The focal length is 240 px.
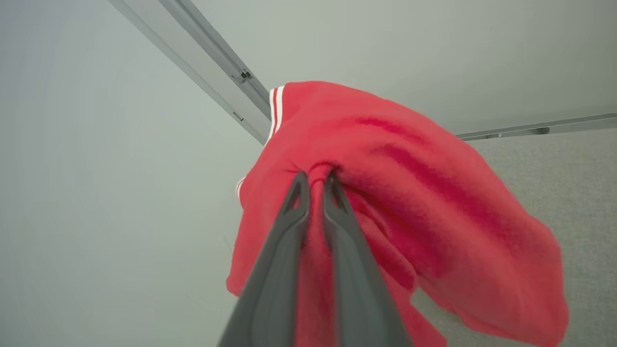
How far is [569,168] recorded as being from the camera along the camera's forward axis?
22.9 centimetres

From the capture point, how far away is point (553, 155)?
0.244 m

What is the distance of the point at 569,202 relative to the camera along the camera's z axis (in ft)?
0.710

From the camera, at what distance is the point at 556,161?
0.239 m
